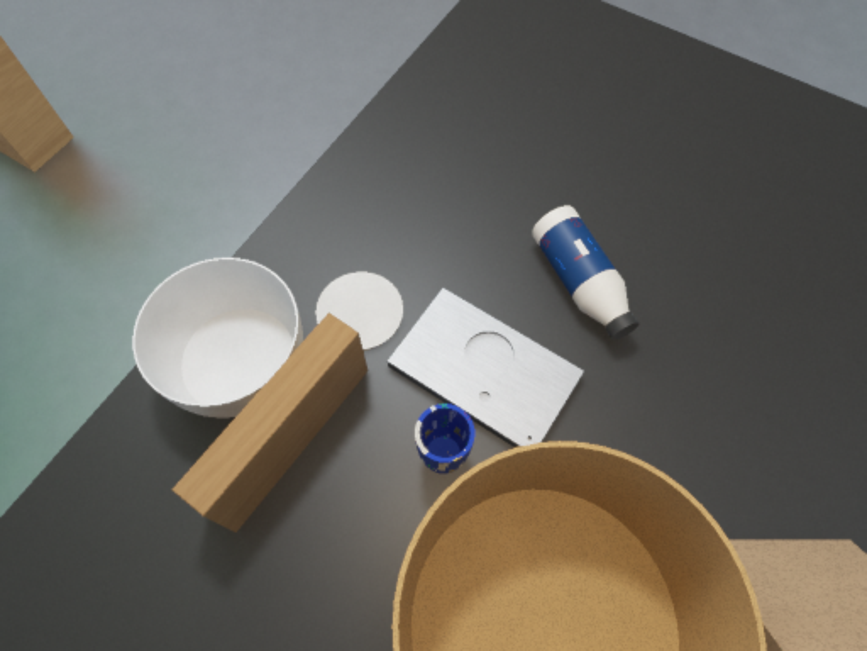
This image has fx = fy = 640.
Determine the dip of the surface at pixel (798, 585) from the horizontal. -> 51 deg.
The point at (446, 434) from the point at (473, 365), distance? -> 7.5 centimetres.
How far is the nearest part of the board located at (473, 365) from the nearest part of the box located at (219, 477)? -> 2.0 centimetres.
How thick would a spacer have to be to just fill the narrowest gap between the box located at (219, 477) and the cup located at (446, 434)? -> 8.3 centimetres.
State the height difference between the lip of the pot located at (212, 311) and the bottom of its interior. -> 7.3 centimetres.
